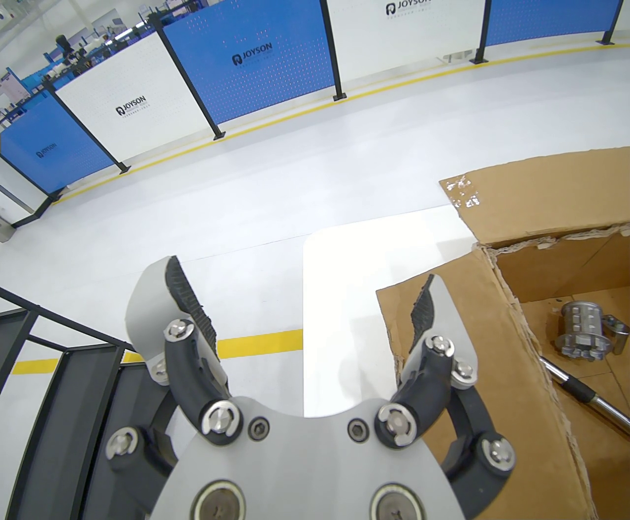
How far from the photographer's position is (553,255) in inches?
9.60

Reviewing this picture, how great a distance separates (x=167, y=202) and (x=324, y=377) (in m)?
2.334

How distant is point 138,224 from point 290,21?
7.323 ft

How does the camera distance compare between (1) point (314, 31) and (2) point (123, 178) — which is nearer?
(1) point (314, 31)

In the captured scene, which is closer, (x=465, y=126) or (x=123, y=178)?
(x=465, y=126)

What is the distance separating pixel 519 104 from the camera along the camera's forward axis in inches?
67.13

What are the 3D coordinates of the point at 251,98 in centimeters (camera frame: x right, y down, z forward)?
(-56.7, -175.4, 241.1)

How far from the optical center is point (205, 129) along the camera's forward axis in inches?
104.22

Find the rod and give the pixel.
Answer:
[586, 395]

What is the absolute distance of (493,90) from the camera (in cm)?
189.7

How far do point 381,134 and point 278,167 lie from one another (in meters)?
0.887

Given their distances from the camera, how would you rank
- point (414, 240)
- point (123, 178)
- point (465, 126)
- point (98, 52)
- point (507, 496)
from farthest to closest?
point (123, 178), point (98, 52), point (465, 126), point (414, 240), point (507, 496)

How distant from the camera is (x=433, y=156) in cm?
159.4

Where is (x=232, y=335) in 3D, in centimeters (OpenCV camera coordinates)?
(-37.9, 36.0, 122.5)

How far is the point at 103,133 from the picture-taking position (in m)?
2.568

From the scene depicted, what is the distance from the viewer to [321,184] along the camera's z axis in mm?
1711

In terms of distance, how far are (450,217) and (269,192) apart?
1554 millimetres

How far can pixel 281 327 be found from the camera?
46.36 inches
